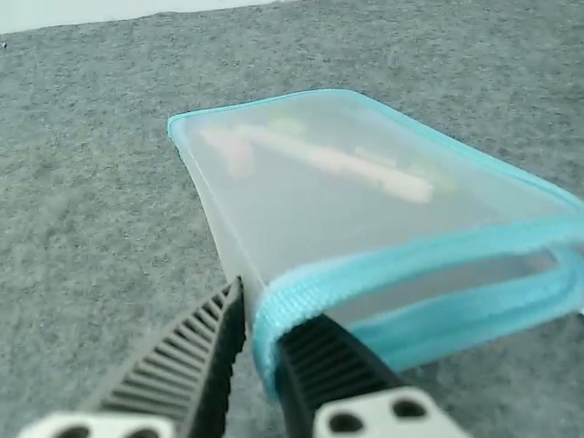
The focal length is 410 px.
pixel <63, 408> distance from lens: 0.178 meters
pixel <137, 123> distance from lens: 0.293 meters
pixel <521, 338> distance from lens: 0.185 meters
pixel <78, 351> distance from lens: 0.193 meters
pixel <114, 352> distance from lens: 0.192 meters
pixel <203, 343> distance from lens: 0.097 meters
